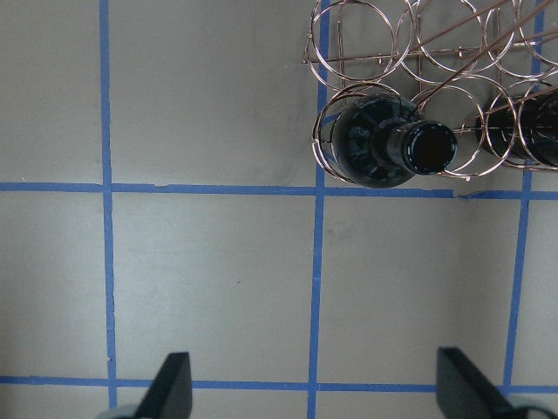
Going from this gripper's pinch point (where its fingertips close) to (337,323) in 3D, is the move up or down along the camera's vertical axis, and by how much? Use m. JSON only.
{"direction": "down", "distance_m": 0.080}

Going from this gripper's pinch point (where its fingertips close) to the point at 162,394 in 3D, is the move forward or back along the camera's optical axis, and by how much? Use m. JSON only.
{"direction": "back", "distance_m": 0.044}

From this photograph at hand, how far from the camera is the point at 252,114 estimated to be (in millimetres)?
455

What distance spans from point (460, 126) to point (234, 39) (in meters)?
0.270

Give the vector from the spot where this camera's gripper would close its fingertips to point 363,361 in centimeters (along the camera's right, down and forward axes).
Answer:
(8.5, 12.8, 33.1)

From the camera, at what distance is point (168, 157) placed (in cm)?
46.0

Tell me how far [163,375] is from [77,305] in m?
0.418

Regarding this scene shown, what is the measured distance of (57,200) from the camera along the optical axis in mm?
466

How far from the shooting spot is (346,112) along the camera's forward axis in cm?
30.0

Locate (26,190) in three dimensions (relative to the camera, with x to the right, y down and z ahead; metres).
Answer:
(-0.298, -0.019, 0.465)

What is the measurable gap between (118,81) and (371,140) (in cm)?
31.8

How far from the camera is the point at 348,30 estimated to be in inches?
17.44

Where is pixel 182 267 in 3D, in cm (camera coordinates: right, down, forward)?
(-12.0, 7.2, 47.6)

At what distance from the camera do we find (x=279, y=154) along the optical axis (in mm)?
460

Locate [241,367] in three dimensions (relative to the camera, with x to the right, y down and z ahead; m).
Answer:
(-0.051, 0.195, 0.491)

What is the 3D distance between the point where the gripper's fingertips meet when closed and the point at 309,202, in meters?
0.315

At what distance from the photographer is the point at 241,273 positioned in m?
0.477

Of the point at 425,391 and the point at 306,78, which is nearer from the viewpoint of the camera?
the point at 306,78

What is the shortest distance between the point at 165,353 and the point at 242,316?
0.106 metres

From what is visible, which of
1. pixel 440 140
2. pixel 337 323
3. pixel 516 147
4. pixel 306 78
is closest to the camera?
pixel 440 140

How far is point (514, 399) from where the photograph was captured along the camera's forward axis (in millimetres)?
495

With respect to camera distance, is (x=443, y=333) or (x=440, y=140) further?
(x=443, y=333)

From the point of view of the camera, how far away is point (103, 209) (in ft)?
1.534

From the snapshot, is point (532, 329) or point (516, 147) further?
point (532, 329)

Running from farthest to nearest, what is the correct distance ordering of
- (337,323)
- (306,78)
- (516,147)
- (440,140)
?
(337,323)
(306,78)
(516,147)
(440,140)

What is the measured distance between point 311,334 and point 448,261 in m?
0.184

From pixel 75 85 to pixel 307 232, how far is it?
0.310 meters
